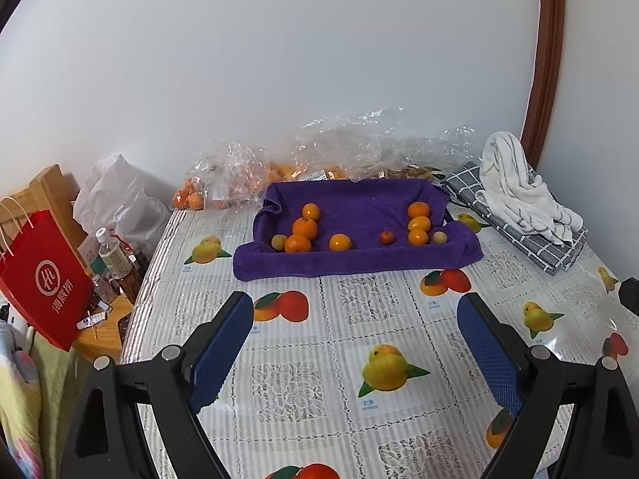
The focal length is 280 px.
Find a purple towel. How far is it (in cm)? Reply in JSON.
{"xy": [355, 222], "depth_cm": 50.2}
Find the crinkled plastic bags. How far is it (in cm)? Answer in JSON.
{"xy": [234, 173], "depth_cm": 51.2}
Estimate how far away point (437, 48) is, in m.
0.54
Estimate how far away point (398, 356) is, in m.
0.30
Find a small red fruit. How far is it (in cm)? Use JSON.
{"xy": [386, 238], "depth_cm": 45.2}
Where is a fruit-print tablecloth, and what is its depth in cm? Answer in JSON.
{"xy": [396, 384], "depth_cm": 27.2}
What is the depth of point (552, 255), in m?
0.41
